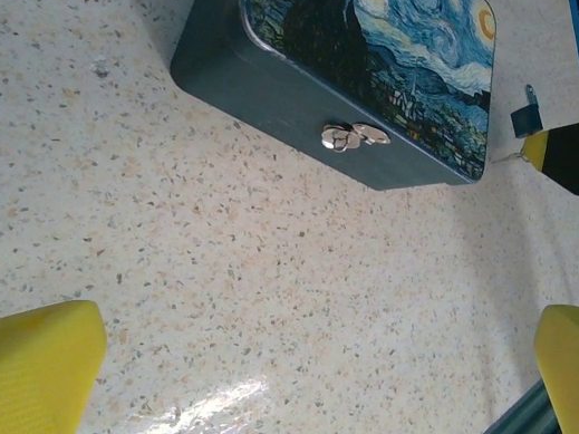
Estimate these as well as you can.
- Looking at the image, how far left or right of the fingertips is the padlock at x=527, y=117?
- Maybe 18.7 centimetres right.
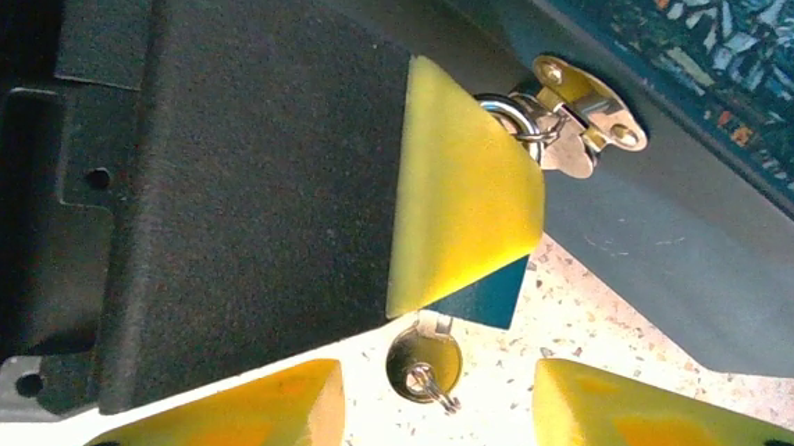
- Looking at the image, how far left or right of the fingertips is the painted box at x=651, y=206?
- Maybe 4.4 centimetres right.
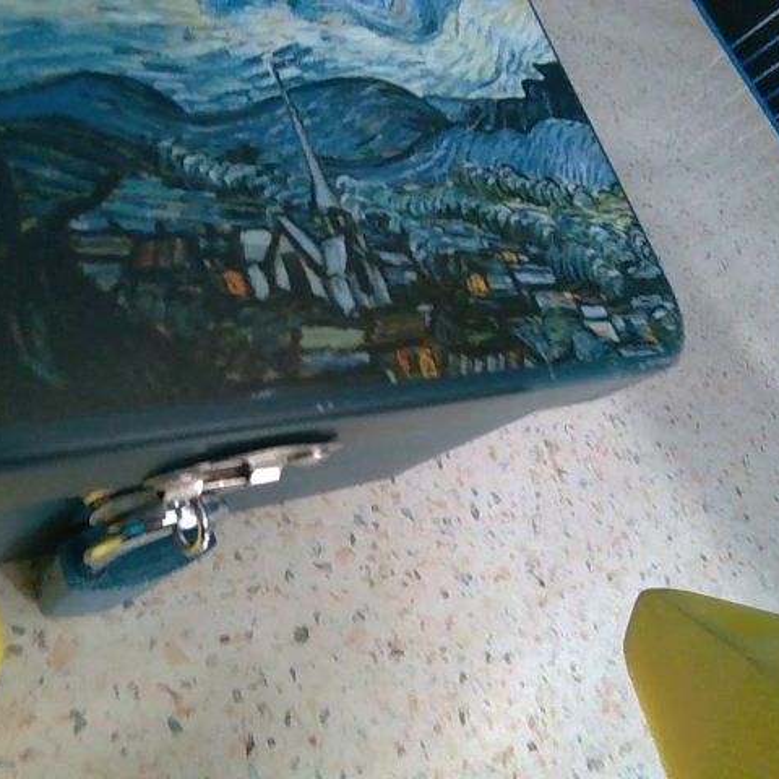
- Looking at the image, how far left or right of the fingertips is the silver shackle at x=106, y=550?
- Maybe 2.8 centimetres left.
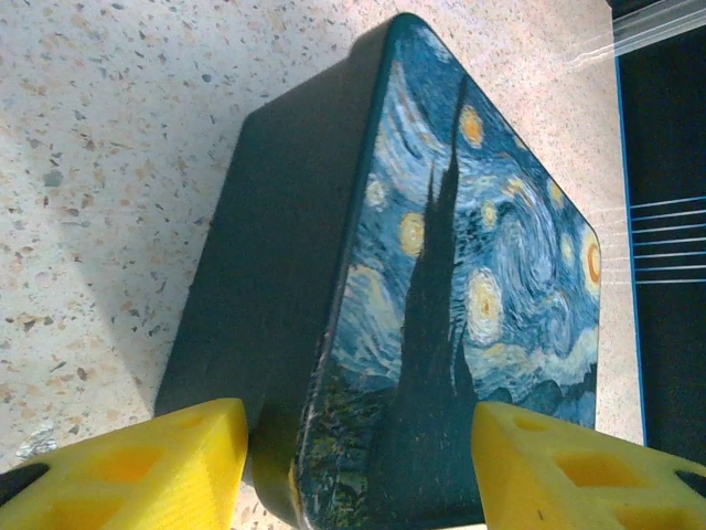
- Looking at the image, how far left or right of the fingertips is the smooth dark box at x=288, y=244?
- Maybe 1.8 centimetres left.
